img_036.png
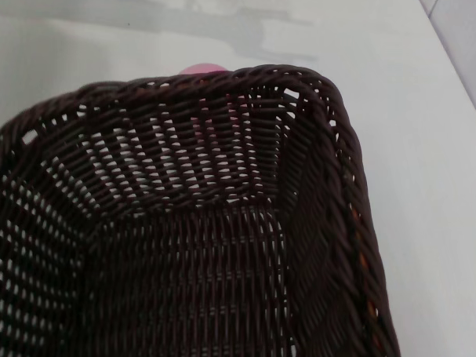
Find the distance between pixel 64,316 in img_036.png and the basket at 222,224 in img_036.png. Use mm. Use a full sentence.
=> The Euclidean distance from pixel 64,316 in img_036.png to the basket at 222,224 in img_036.png measures 123 mm.
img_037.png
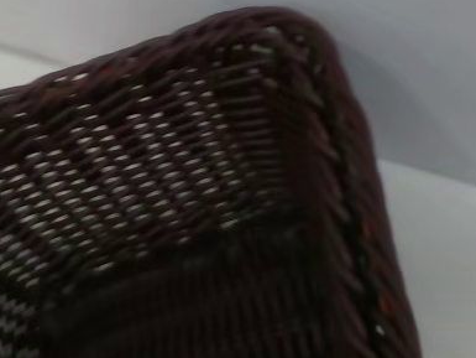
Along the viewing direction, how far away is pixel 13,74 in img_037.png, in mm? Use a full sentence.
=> The z-distance from the camera to pixel 13,74 in img_037.png is 476 mm.
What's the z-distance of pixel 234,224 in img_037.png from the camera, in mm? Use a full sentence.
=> Pixel 234,224 in img_037.png is at a depth of 356 mm.
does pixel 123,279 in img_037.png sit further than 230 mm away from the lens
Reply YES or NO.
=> YES
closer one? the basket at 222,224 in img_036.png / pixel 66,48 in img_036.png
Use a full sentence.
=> Comparing the basket at 222,224 in img_036.png and pixel 66,48 in img_036.png, the smaller distance from the camera belongs to the basket at 222,224 in img_036.png.
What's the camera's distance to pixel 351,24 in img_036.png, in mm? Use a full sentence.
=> The distance between the lens and pixel 351,24 in img_036.png is 574 mm.
